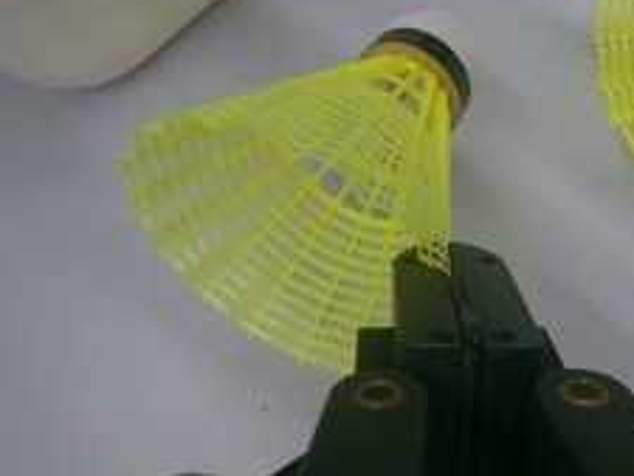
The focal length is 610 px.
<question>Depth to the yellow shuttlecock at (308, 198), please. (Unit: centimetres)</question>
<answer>around 13.7 centimetres</answer>
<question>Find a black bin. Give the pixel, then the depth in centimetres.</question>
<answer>not found</answer>
